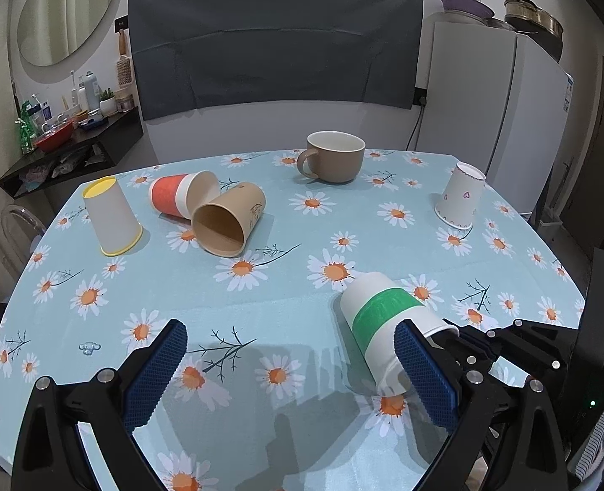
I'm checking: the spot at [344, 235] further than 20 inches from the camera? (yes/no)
no

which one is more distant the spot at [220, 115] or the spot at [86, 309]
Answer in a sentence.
It's the spot at [220, 115].

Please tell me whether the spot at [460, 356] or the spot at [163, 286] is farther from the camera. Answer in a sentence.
I'd go with the spot at [163, 286].

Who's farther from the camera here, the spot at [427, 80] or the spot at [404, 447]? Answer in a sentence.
It's the spot at [427, 80].

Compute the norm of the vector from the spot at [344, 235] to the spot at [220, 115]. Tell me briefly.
roughly 32.7 inches

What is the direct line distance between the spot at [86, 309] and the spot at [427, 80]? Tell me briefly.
Just about 53.2 inches.

